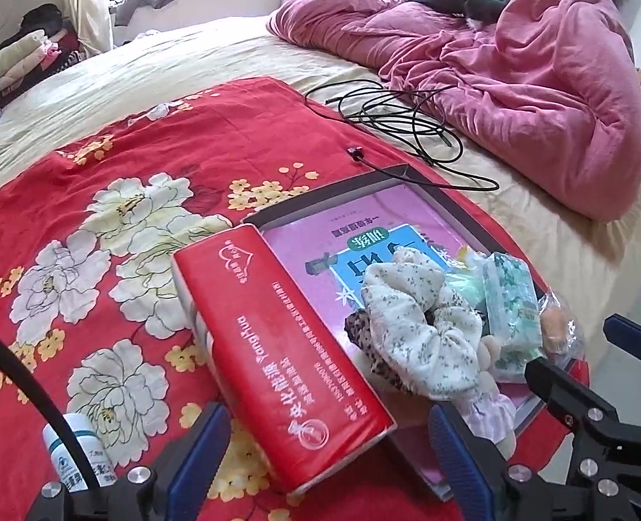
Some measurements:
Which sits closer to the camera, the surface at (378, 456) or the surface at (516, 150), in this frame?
The surface at (378, 456) is closest.

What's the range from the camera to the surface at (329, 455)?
It's 14.8 cm away.

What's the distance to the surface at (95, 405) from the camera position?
22.2 cm from the camera.

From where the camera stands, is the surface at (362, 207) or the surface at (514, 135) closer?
Looks like the surface at (362, 207).

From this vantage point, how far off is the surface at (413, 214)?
The surface at (413, 214) sits about 38.6 cm away.

